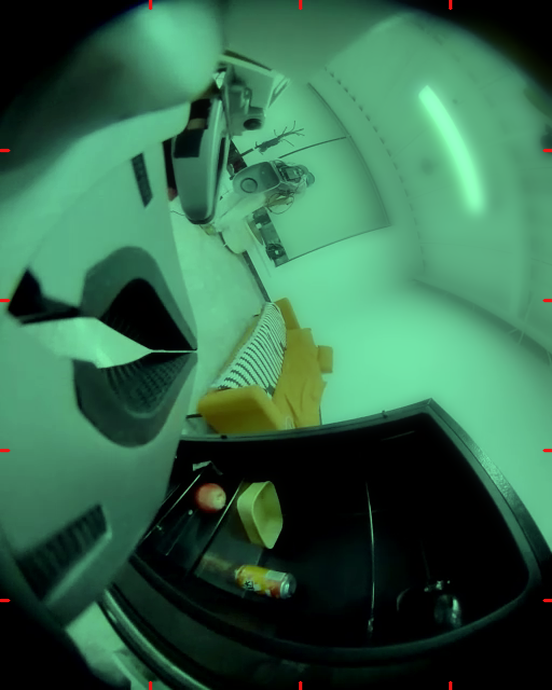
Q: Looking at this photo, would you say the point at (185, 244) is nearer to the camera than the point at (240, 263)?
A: Yep
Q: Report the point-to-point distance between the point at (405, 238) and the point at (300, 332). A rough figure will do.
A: Roughly 251 centimetres
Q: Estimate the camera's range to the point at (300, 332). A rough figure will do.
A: Roughly 202 centimetres
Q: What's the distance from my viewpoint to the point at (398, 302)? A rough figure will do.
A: Roughly 202 centimetres
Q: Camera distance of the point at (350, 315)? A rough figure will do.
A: Roughly 227 centimetres
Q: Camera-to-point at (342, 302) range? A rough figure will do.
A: Roughly 270 centimetres
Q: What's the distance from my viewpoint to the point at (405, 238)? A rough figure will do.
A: Roughly 202 centimetres
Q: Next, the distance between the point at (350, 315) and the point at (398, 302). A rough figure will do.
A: Roughly 75 centimetres
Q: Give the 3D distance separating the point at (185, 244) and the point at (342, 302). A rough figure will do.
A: Roughly 247 centimetres
